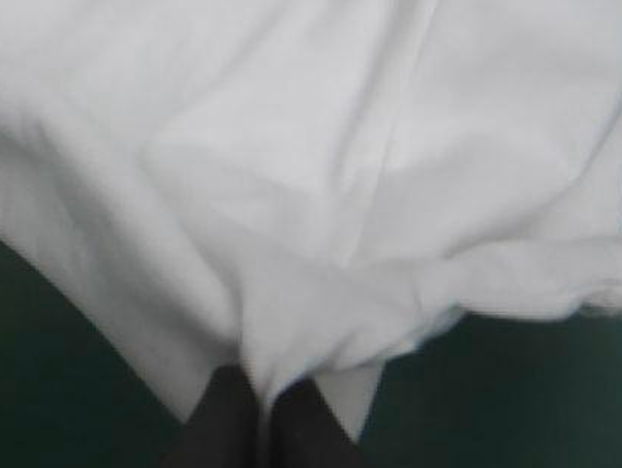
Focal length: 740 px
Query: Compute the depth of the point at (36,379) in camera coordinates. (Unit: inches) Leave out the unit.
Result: 9
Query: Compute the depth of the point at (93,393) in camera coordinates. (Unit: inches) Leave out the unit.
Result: 9
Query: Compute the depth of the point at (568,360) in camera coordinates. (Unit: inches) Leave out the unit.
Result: 8
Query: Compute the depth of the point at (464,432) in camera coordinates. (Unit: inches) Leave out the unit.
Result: 8
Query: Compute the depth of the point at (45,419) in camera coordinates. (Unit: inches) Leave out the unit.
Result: 9
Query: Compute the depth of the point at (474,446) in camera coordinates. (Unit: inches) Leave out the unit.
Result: 8
